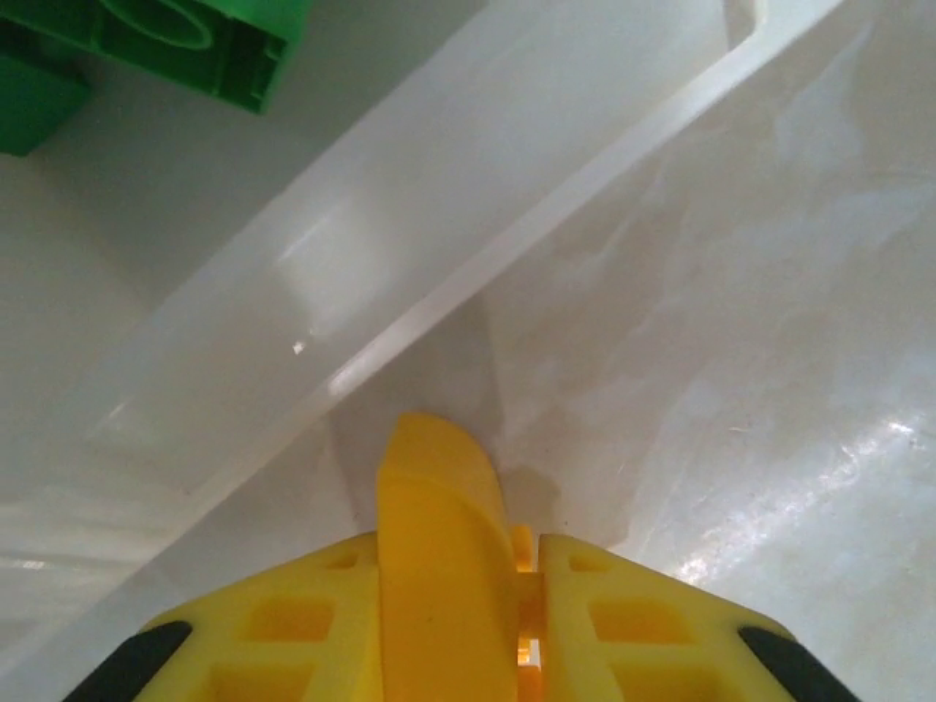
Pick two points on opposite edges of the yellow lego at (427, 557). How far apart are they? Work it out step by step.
Actual size ≈ 1.8 cm
Edge pixels: (378, 559), (515, 555)
Size in pixels = √((515 − 378)² + (559 − 555)²) = 137 px
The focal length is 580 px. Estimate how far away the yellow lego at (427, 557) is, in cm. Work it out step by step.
Distance = focal length × actual size ÷ size in pixels = 580 × 1.8 ÷ 137 = 7.6 cm
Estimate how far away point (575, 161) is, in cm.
5.8
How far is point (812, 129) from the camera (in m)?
0.094
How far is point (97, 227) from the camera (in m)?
0.106
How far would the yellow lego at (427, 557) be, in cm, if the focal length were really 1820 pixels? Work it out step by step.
Distance = focal length × actual size ÷ size in pixels = 1820 × 1.8 ÷ 137 = 23.9 cm
